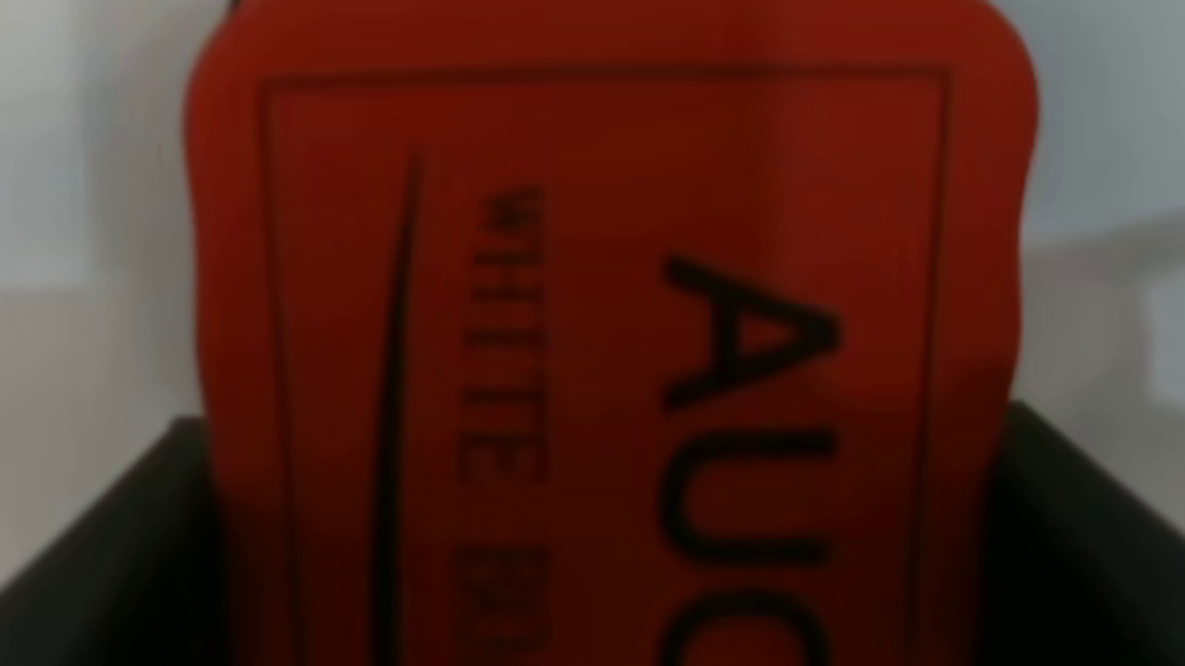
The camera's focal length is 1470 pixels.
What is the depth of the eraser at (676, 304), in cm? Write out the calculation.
Actual size ~ 5.0 cm
Edge pixels: (199, 304), (1019, 304)
Size in pixels = 1019 - 199 = 820 px
Distance = focal length * actual size / size in pixels = 1470 * 5.0 / 820 = 9.0 cm
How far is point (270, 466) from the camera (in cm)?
9.1
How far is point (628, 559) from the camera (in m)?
0.094
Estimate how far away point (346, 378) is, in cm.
9.0
